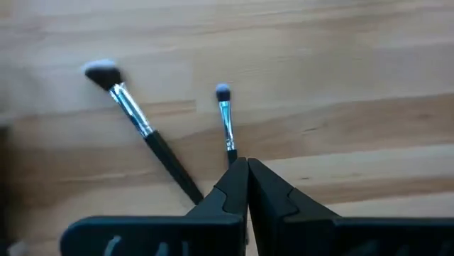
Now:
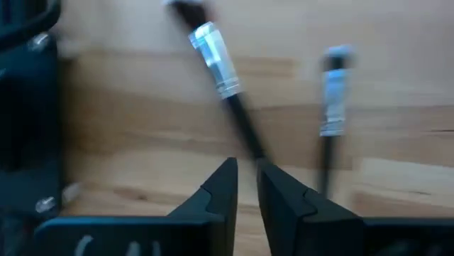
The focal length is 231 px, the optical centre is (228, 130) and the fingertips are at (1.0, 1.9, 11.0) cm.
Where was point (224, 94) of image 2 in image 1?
[146, 133]
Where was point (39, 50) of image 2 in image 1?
out of view
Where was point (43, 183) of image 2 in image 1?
out of view
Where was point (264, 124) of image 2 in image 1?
[181, 150]
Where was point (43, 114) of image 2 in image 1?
out of view
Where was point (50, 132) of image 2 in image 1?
out of view
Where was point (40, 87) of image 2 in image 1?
out of view
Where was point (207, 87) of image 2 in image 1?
[131, 130]
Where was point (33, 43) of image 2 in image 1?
out of view
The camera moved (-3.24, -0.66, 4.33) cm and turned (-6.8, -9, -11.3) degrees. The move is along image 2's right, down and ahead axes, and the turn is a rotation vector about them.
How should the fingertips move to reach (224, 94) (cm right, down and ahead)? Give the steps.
In image 1: (146, 133)
Lens distortion: small
Corrected for the turn = (146, 133) rotated by (6.8, 9, 11.3) degrees = (188, 94)
Disparity in x = 188 - 224 = -36 px
Pixels from centre = 188 - 228 = -40 px
Depth = (focal length * move right - pixels from centre * move ahead) / disparity = (231 * (-3.24) - (-40) * 4.33) / (-36) = (-748.44 - (-173.2)) / (-36) = -575.24 / (-36) = 16.0 cm
Right of the camera = (x - centre x) * depth / focal length = (224 - 228) * 16.0 / 231 = -0.3 cm
Down from the camera = (y - centre y) * depth / focal length = (94 - 130) * 16.0 / 231 = -2.5 cm
From the fingertips = (right, down, depth) - fingertips = (-0.3, -2.5, 16.0) - (1.0, 1.9, 11.0) = (-1.3, -4.4, 5.0) cm
Would closing now pinch that exact spot? no
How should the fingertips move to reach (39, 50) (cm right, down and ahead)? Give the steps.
In image 1: out of view, so can't triangulate
Estimated depth ≈ 14.3 cm
Right of the camera ≈ -11.9 cm
Down from the camera ≈ -5.0 cm
From the fingertips = (right, down, depth) - fingertips = (-11.9, -5.0, 14.3) - (1.0, 1.9, 11.0) = (-12.9, -6.9, 3.3) cm
Would closing now pinch that exact spot? no
